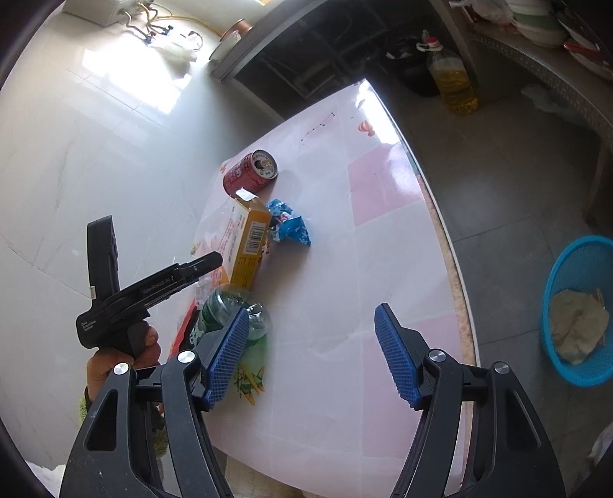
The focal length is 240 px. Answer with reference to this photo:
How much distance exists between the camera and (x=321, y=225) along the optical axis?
0.841ft

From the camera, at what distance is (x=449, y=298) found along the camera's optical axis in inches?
5.35

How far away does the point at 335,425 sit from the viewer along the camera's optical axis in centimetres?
14.5

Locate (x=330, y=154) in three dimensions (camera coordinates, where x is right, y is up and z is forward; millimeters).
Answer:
(23, 136, 307)

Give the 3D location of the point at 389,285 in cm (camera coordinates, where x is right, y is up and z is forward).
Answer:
(5.7, -2.5, 17.2)

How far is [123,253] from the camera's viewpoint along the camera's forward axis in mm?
457

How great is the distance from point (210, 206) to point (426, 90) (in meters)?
1.042

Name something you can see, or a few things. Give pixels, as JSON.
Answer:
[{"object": "green bottle", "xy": [230, 313]}, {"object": "crumpled beige wad", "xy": [578, 325]}, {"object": "blue basket", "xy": [552, 291]}]

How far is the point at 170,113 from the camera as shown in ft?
2.098

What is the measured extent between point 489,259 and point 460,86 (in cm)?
67.5

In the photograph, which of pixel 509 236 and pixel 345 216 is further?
pixel 509 236

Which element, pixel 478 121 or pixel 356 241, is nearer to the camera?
pixel 356 241

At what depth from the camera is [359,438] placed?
0.419ft

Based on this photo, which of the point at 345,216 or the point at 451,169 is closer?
the point at 345,216

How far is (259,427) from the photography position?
187mm

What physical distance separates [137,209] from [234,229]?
47.7 centimetres

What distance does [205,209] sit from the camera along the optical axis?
62.9cm

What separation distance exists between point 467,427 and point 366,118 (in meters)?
0.353
